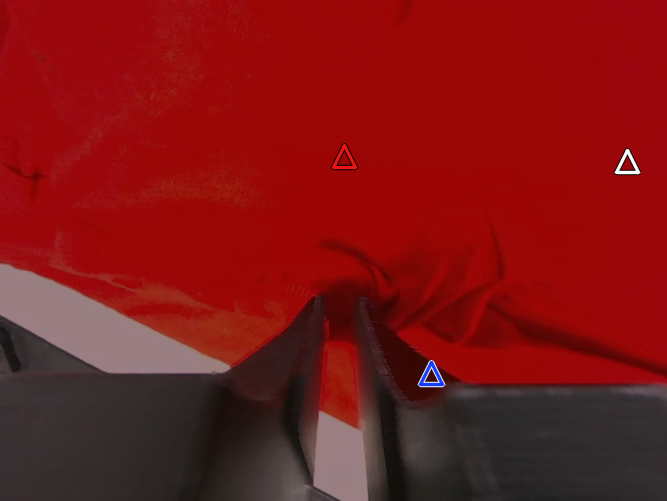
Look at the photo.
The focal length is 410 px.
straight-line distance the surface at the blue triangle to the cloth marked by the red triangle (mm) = 70
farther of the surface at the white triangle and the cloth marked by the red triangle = cloth marked by the red triangle
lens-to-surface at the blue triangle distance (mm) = 80
